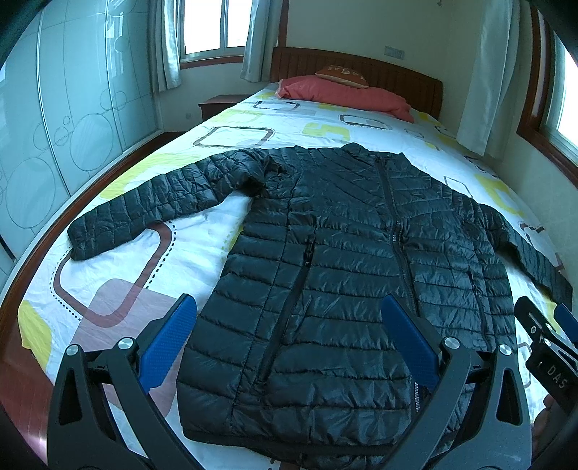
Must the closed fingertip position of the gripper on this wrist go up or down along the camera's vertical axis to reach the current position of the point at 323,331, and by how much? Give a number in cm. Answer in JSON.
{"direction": "down", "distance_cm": 6.6}

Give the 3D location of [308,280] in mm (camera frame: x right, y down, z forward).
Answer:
(24, 54, 259)

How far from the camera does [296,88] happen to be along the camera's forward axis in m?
1.141

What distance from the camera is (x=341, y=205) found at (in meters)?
0.361

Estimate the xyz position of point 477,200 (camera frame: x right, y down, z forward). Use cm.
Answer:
(57.0, -10.2, 47.9)

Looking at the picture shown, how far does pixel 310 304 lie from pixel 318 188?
0.739 ft

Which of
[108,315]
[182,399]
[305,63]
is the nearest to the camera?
[182,399]

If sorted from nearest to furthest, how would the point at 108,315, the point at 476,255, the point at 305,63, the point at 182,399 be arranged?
1. the point at 182,399
2. the point at 108,315
3. the point at 476,255
4. the point at 305,63

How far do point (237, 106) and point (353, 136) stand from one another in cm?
61.8

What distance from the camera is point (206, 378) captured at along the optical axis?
169 mm

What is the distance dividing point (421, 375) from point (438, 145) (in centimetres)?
110.2

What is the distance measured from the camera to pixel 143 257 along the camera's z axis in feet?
0.954

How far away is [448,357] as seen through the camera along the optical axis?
5.3 cm

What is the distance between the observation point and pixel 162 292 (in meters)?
0.256

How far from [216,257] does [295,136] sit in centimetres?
49.9

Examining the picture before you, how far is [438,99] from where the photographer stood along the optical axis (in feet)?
4.196

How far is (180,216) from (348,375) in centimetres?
34.5

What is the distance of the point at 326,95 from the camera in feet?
3.666

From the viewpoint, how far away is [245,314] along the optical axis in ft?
0.734

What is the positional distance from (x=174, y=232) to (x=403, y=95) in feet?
6.112

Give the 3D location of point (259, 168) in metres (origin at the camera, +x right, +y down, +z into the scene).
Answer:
(-0.054, -0.122, 0.393)

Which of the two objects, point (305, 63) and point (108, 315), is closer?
point (108, 315)

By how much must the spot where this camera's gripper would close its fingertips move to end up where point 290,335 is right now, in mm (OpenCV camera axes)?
(3, 68, 80)

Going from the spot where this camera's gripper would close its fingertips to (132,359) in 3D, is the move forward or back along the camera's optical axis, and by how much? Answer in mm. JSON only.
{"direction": "back", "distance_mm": 76}

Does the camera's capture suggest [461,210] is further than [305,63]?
No

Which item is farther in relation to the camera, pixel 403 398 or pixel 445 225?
pixel 445 225

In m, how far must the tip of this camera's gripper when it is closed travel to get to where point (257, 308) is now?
0.114
